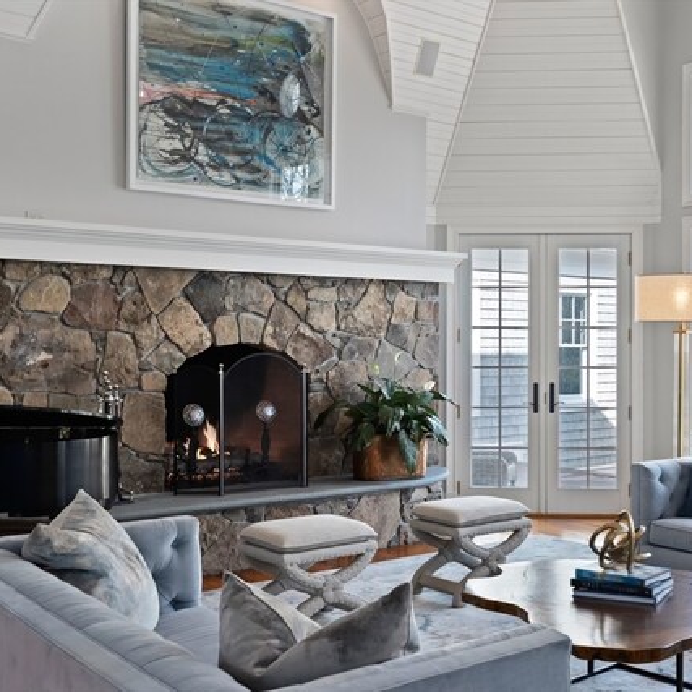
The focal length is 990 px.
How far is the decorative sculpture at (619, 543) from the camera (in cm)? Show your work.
Edge pixels: (597, 560), (644, 528)
True size ≈ 21.6 cm
Size in pixels = √((644 - 597)² + (560 - 528)²) = 57 px
Depth = focal length × true size / size in pixels = 990 × 21.6 / 57 = 375.2 cm
